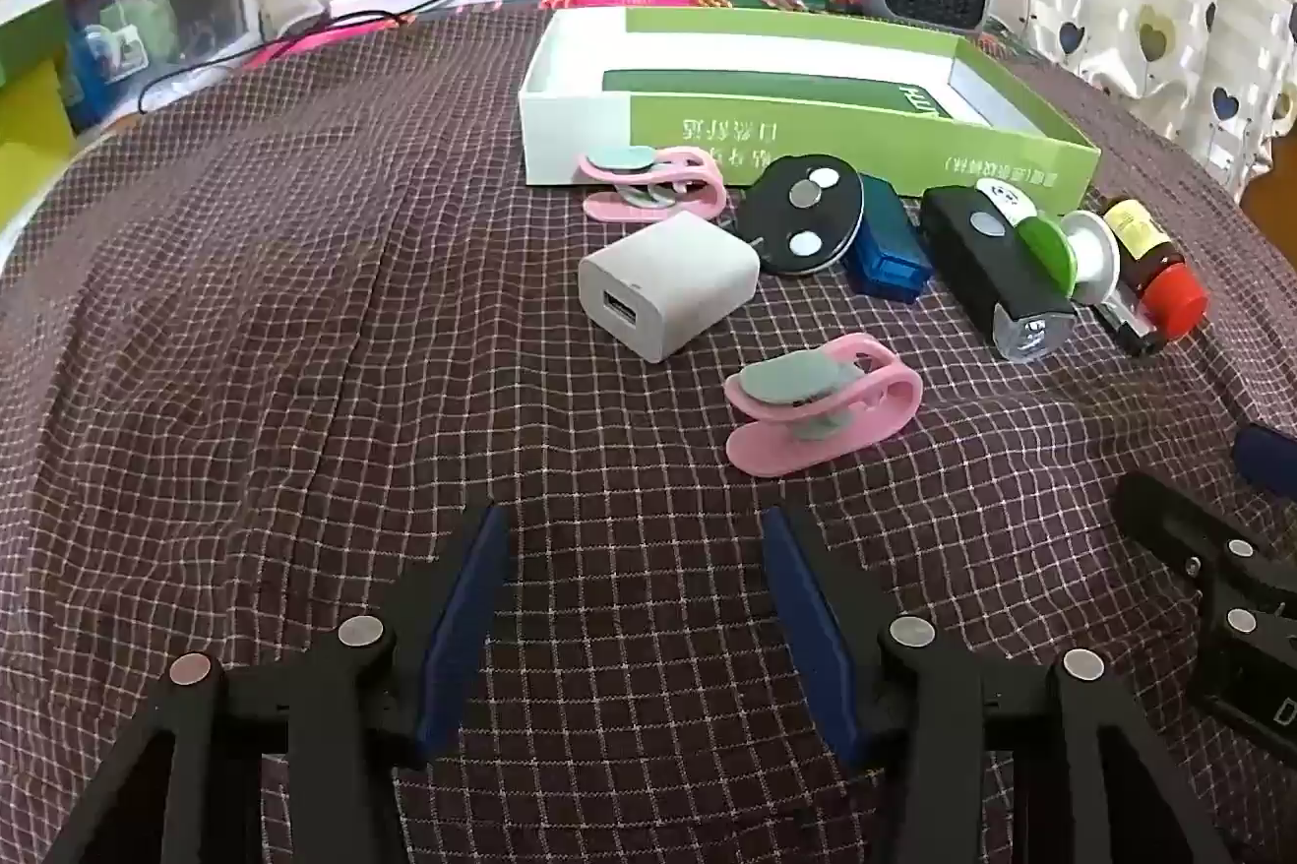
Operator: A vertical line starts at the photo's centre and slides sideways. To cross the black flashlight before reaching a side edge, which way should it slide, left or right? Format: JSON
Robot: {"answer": "right"}
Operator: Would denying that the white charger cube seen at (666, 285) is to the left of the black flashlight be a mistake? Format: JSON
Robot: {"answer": "yes"}
